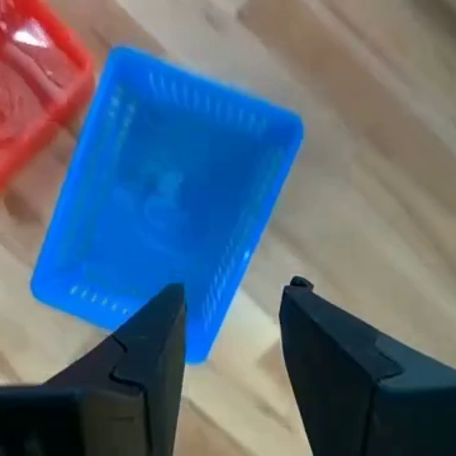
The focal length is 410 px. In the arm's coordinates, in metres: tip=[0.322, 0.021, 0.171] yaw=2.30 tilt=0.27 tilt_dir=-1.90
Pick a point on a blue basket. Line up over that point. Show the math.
Blue basket: pixel (165, 209)
Going straight down, the gripper lands at: (244, 234)
Error right in the image: about -0.057 m
Error up in the image: about 0.010 m
Image right, in the arm's axes = (cos(yaw), sin(yaw)) = (cos(2.30), sin(2.30)) = (-0.666, 0.746)
Image up, in the arm's axes = (-sin(yaw), cos(yaw)) = (-0.746, -0.666)
Move = error right * image right + error up * image up = -0.057 * (-0.666, 0.746) + 0.010 * (-0.746, -0.666) = (0.031, -0.049) m
Target = tip + move = (0.322, 0.021) + (0.031, -0.049) = (0.353, -0.028) m
Distance to move = sqrt(0.031^2 + (-0.049)^2) = 0.058 m
Lined up before moving (within 0.02 m)? 0.058 >= 0.02, so no
